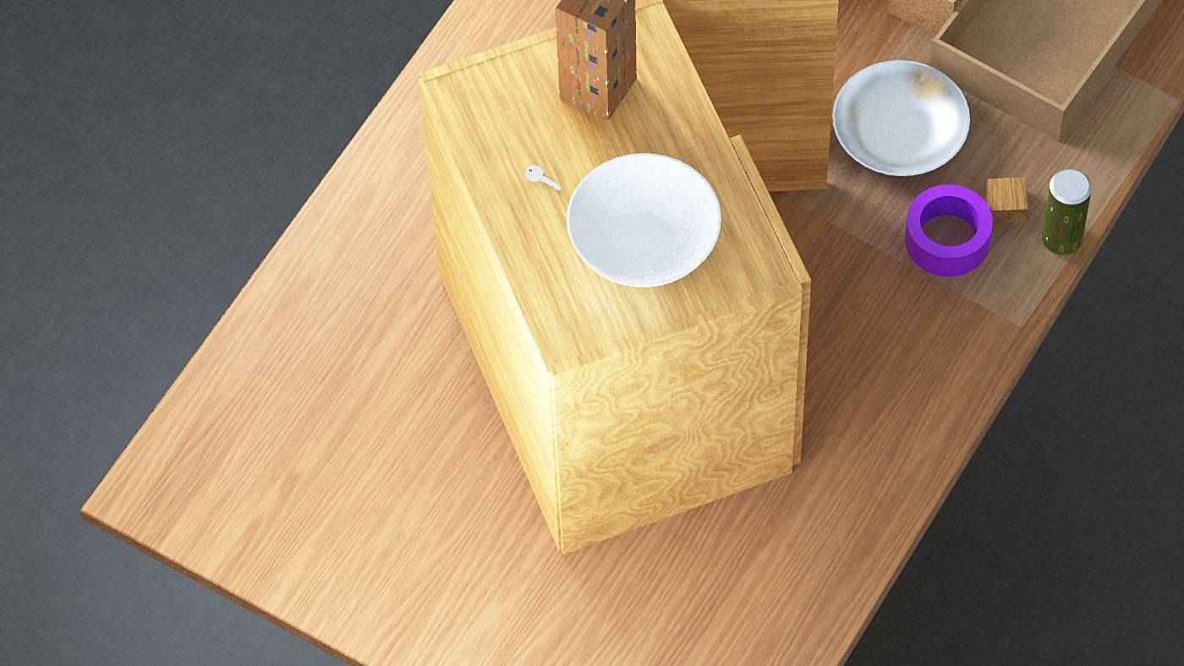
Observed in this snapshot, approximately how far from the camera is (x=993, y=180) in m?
4.989

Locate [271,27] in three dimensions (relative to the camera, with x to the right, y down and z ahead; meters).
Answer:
(-0.512, -0.489, 6.148)

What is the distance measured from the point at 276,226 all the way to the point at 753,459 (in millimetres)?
1436

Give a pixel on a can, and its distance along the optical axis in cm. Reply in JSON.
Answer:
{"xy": [1066, 211], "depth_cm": 487.0}

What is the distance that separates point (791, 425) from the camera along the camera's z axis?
470.7cm

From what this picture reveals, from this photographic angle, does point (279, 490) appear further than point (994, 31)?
No

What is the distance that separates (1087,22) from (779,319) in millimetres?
905

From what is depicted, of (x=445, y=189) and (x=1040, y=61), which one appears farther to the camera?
(x=1040, y=61)

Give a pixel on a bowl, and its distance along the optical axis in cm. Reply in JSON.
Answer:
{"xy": [644, 220], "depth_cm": 446.4}

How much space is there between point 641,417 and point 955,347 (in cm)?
55.1

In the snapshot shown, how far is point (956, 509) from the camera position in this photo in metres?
5.701

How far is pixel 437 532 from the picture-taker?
4790mm

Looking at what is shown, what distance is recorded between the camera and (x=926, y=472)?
4817 mm

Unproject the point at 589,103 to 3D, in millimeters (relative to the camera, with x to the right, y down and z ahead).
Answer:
(-2, -270, 4525)

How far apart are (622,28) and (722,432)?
53.9 cm

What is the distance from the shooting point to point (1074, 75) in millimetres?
5100

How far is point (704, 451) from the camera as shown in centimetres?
467.7

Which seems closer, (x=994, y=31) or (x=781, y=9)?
(x=781, y=9)

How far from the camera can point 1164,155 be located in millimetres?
5996
